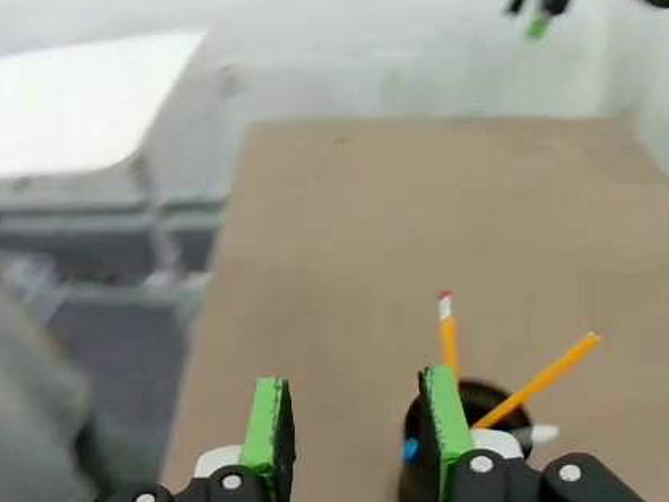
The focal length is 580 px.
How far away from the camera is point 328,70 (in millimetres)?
1752

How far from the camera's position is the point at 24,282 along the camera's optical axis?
1.751 metres

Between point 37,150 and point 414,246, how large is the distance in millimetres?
617

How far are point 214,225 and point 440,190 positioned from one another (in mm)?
1429

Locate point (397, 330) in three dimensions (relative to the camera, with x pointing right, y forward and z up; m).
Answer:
(0.058, 0.530, -0.074)

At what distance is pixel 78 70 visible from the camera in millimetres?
1078

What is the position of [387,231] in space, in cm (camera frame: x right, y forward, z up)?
(5.9, 63.5, 2.1)

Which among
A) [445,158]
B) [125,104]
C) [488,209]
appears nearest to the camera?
[488,209]

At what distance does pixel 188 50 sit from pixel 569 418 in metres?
0.992

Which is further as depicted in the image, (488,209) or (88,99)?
(88,99)

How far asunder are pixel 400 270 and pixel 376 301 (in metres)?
0.051

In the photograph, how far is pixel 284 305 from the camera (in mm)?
561

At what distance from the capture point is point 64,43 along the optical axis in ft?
5.489

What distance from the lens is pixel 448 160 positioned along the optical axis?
2.430ft

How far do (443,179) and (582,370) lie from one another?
0.313 meters

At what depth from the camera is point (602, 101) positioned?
1735 mm

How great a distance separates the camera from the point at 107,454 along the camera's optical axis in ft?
2.186

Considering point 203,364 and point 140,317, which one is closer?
point 203,364

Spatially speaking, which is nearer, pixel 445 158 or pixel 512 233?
pixel 512 233

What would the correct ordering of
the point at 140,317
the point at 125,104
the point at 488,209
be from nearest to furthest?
the point at 488,209
the point at 125,104
the point at 140,317

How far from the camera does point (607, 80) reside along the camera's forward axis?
66.42 inches

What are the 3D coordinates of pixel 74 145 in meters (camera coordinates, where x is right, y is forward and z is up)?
(-0.406, 0.828, 0.163)

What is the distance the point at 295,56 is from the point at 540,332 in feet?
4.645
